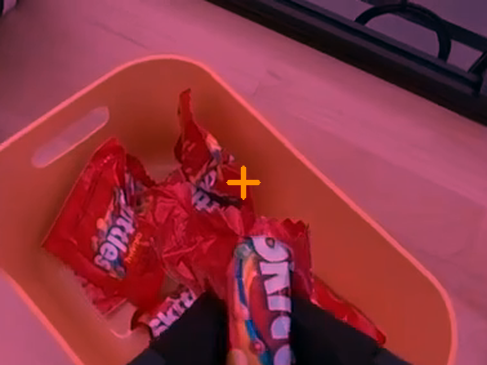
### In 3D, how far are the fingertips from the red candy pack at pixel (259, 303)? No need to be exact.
About 2 cm straight-line.

